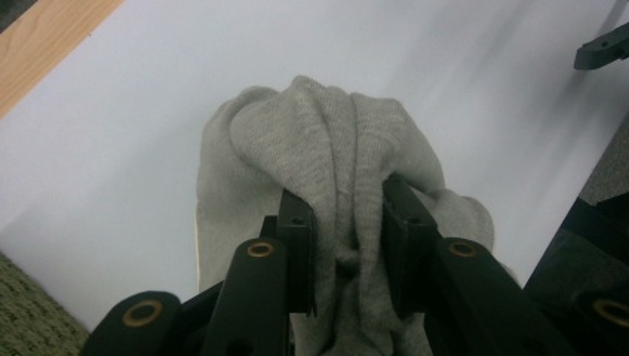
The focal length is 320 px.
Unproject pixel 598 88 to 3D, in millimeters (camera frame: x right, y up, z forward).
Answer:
(303, 95, 338)

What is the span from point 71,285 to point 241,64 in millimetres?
260

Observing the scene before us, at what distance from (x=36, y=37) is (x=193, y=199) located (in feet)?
0.870

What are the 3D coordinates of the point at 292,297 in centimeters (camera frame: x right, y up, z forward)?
(-0.5, -3.1, 8.2)

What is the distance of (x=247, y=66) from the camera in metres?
0.332

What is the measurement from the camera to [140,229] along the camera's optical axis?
0.295 meters

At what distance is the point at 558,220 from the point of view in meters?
0.308

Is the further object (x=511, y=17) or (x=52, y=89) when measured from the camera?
(x=511, y=17)

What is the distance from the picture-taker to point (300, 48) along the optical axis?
338 millimetres

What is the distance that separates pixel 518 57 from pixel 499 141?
0.332 ft

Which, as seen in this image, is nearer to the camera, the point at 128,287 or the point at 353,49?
the point at 128,287

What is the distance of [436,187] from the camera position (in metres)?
0.145

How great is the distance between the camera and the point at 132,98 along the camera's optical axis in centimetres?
32.1

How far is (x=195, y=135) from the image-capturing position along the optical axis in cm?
31.5

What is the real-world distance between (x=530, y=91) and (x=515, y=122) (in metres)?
0.041

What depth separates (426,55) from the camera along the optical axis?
0.340m

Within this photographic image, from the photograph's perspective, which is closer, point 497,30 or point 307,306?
point 307,306
